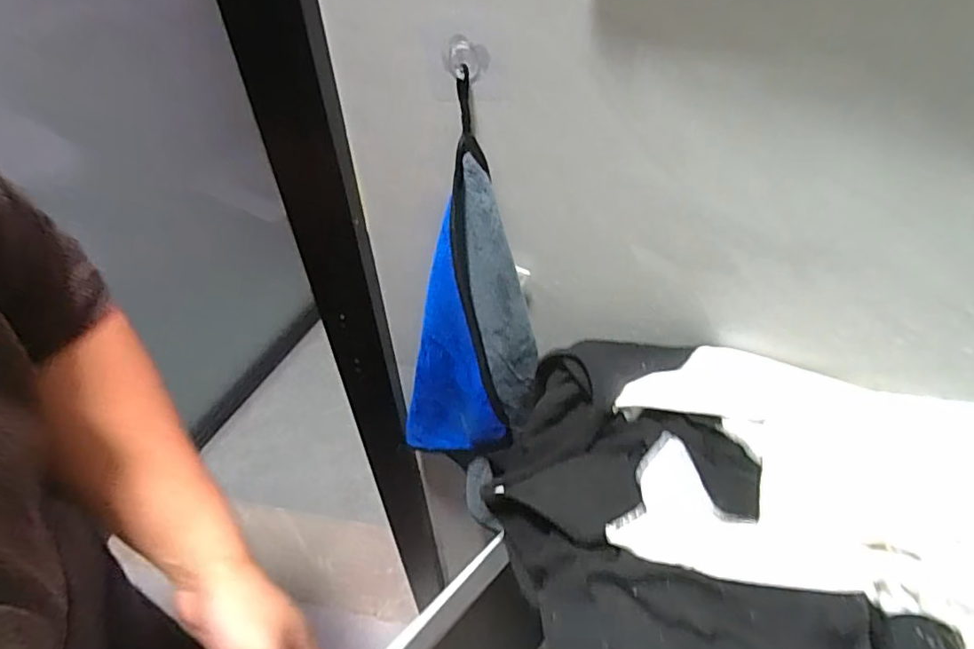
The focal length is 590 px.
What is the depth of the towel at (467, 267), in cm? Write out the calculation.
Edges: (467, 71), (411, 448)
Physical size ≈ 29.4 cm
Size in pixels = sqrt((467 - 411)^2 + (448 - 71)^2) = 381 px
Distance = focal length * physical size / size in pixels = 590 * 29.4 / 381 = 45.5 cm
